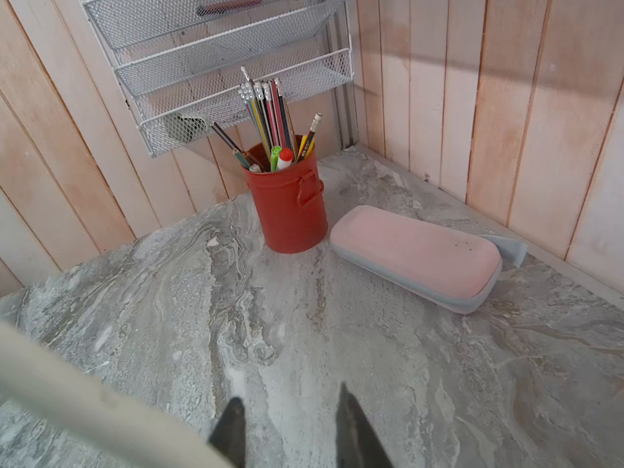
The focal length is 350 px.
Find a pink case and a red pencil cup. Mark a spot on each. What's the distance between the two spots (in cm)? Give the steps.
Pink case: pixel (444, 263), depth ≈ 33.3 cm
Red pencil cup: pixel (288, 192), depth ≈ 41.4 cm
Difference in the image plane ≈ 16.6 cm
Depth difference = 41.4 − 33.3 = 8.1 cm
Distance = √(difference in the image plane² + depth difference²) = √(16.6² + 8.1²) = 18.5 cm
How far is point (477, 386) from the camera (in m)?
0.28
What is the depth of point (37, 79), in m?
0.49
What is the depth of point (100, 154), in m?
0.56
